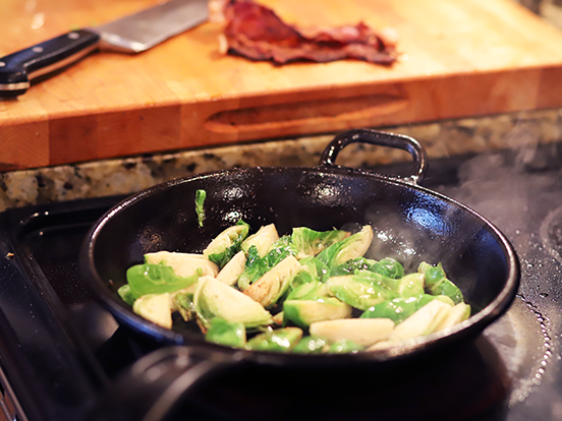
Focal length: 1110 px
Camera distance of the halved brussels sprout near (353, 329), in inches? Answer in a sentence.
Relative to the camera, the halved brussels sprout near (353, 329) sits at a depth of 26.8 inches.
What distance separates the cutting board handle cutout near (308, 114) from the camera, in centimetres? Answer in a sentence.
From the viewpoint of this photo, the cutting board handle cutout near (308, 114) is 93.3 centimetres away.
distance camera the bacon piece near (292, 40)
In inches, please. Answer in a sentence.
The depth of the bacon piece near (292, 40) is 38.9 inches.
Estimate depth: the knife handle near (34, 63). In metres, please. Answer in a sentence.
The distance between the lens and the knife handle near (34, 63) is 0.887 metres.
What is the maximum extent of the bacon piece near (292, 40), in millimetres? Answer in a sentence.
The object referred to as the bacon piece near (292, 40) is roughly 166 millimetres long.
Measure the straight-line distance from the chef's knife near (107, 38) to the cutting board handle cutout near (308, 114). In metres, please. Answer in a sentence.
distance from the chef's knife near (107, 38) to the cutting board handle cutout near (308, 114) is roughly 0.191 metres
